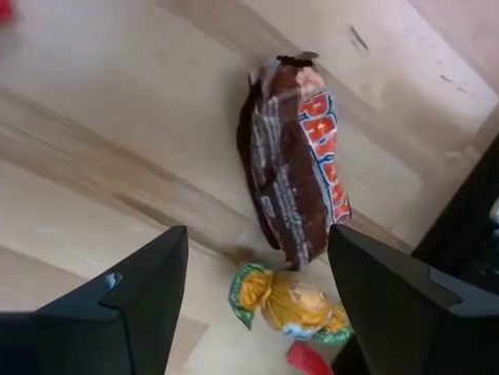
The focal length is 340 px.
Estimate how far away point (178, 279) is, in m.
0.093
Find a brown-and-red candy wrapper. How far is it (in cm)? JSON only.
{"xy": [286, 130], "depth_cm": 13.2}
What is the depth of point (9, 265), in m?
0.137
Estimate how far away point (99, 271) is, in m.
0.147
